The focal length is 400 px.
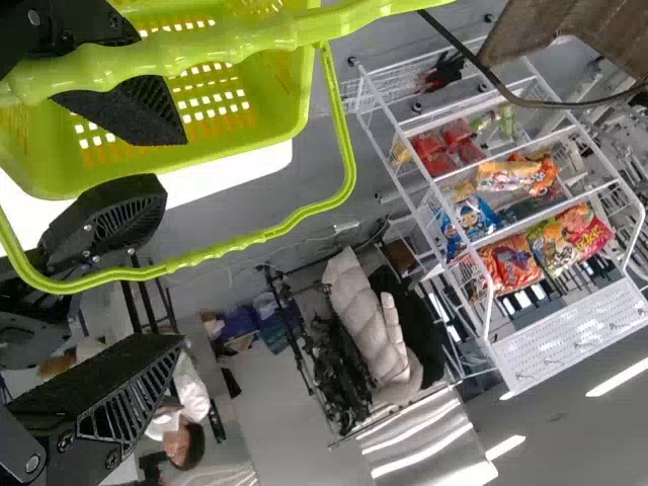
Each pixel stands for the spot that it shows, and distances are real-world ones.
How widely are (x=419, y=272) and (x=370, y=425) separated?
61.41 inches

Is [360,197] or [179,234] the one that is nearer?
[179,234]

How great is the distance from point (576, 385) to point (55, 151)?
7.269 m

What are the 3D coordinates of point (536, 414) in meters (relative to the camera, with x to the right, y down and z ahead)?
(3.022, 2.494, 5.591)

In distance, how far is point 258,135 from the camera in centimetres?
40.4

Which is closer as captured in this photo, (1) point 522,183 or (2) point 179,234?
(1) point 522,183

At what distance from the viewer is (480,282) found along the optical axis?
58.80 inches

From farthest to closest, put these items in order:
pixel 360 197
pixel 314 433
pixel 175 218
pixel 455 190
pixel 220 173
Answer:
pixel 314 433 > pixel 360 197 > pixel 175 218 > pixel 455 190 > pixel 220 173

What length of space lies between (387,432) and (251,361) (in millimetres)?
1941

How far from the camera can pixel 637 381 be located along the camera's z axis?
16.434ft

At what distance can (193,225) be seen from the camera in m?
2.437

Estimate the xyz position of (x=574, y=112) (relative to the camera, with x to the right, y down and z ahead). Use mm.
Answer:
(1984, -998, 3109)

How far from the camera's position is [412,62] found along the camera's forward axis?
1.770 meters

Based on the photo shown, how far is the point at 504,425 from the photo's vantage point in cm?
574.5

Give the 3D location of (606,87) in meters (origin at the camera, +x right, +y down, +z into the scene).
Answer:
(2.169, -1.160, 3.008)

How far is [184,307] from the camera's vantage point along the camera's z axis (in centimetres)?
352.3

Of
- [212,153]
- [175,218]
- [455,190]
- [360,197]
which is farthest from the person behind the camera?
[360,197]

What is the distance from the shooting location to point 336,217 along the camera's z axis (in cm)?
318.1

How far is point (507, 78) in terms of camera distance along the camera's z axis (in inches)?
90.94

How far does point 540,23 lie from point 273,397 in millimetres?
4404

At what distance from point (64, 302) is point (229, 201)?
2.098 meters

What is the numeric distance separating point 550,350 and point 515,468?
3.716 m

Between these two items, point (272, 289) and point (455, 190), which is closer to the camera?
point (455, 190)
